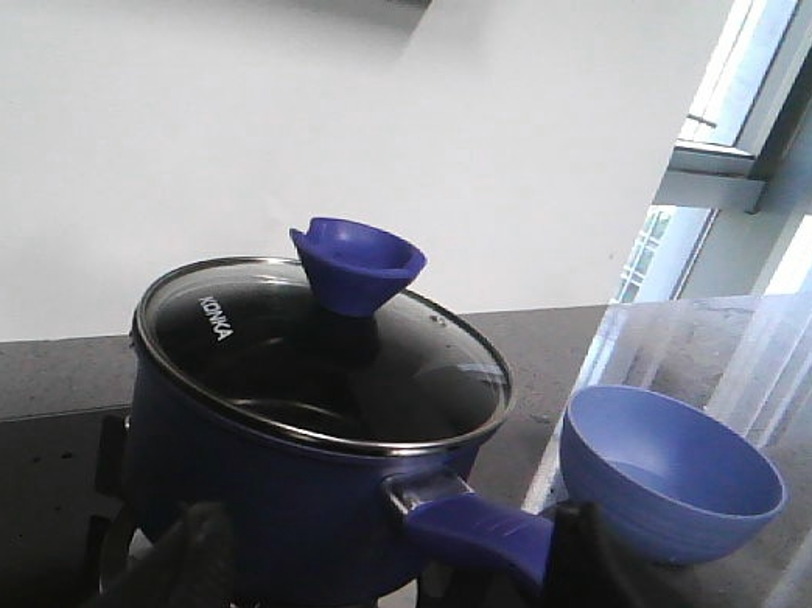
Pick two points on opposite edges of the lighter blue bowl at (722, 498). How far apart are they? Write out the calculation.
Actual size ~ 13.9 cm
Opposite edges: (567, 410), (750, 538)
Apparent size = sqrt((750 - 567)**2 + (538 - 410)**2) = 223 px
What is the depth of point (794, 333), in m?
1.031
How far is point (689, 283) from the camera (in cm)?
186.9
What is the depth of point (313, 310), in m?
0.341
